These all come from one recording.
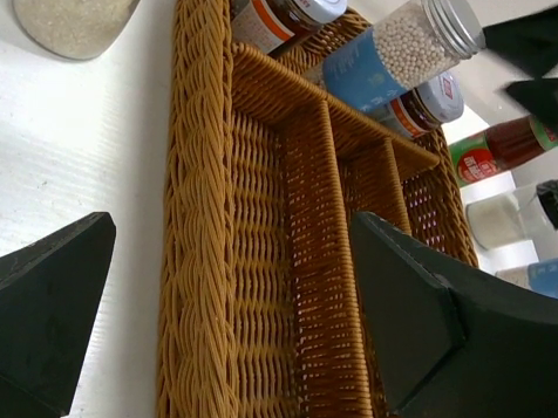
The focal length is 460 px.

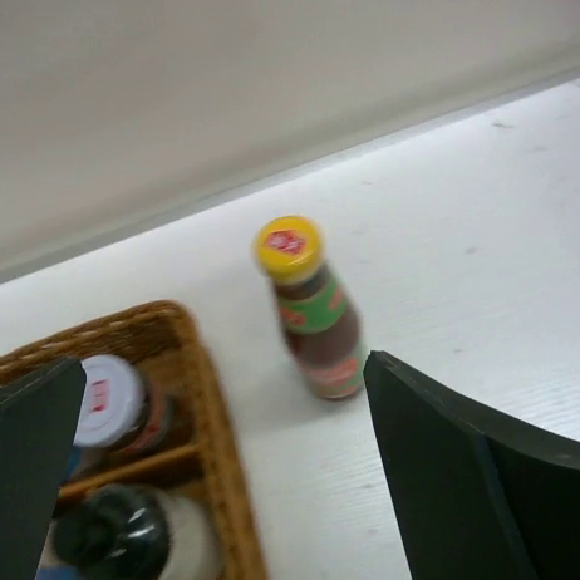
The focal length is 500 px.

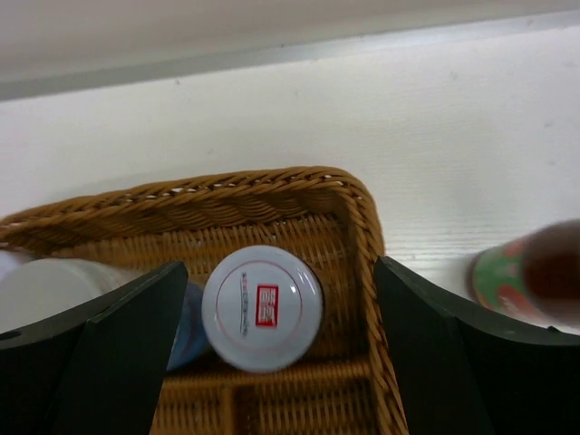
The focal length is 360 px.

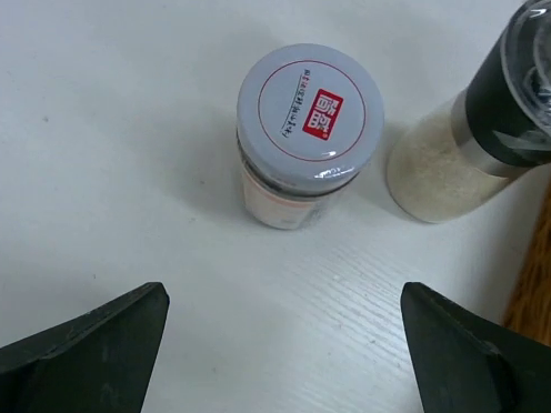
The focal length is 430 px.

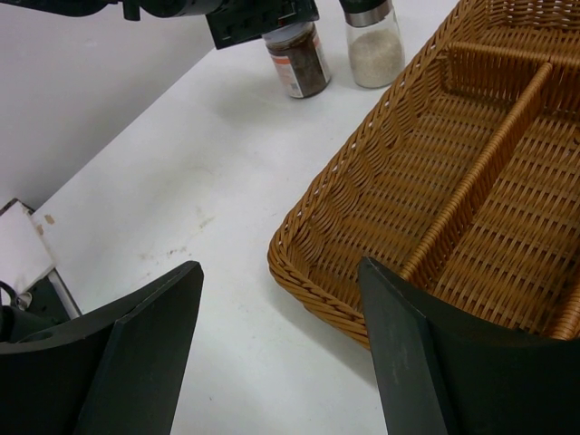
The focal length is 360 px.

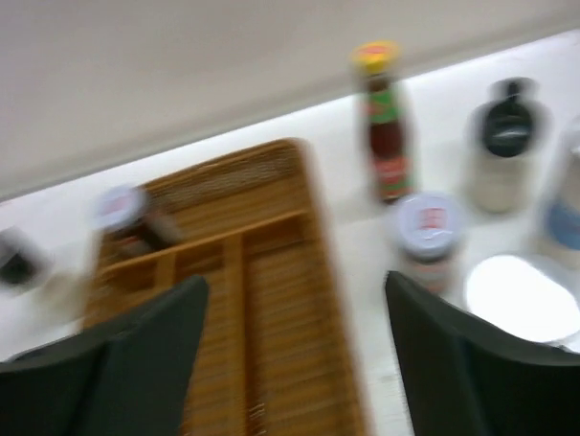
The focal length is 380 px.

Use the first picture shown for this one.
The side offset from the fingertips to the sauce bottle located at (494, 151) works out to 27.5 cm right.
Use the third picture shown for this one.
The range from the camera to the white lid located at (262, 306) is 17.6 cm.
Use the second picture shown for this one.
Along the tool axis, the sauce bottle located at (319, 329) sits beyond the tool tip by 8.4 cm.
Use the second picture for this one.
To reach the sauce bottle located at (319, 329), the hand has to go right.
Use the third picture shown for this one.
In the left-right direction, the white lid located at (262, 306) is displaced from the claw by 0.9 cm left.
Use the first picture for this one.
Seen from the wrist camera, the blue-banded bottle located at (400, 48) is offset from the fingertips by 11.7 cm right.
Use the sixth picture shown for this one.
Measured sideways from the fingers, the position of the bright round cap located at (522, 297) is 21.2 cm right.
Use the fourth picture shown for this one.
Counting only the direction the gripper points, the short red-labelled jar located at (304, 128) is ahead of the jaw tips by 6.5 cm.
